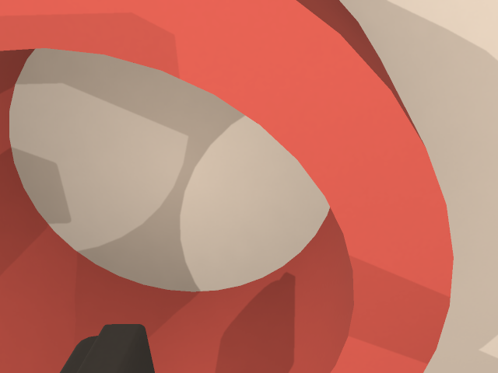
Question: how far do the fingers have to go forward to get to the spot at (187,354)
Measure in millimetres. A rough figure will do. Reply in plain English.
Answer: About 19 mm.

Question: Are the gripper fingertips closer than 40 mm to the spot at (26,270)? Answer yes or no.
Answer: No

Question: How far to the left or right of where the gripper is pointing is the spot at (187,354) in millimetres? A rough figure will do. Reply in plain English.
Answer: Close to 32 mm left.

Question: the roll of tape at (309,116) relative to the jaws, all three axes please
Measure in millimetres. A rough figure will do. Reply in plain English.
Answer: Travel 2 mm left, 48 mm up and 9 mm back.

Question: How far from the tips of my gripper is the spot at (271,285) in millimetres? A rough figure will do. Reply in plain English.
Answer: About 40 mm straight-line.

